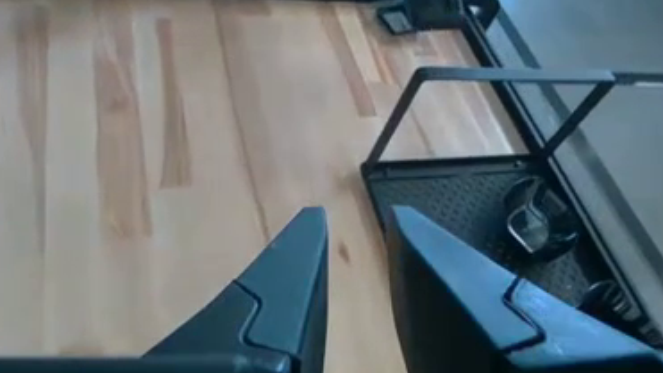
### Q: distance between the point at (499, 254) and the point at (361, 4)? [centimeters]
39.0 centimeters or so.

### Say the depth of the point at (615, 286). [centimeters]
The camera is 59.2 centimeters from the point at (615, 286).

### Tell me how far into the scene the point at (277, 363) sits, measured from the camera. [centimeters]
Around 5.8 centimeters.

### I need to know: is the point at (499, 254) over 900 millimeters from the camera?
No

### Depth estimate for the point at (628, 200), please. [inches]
78.4 inches from the camera.

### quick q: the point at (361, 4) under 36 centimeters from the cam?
No

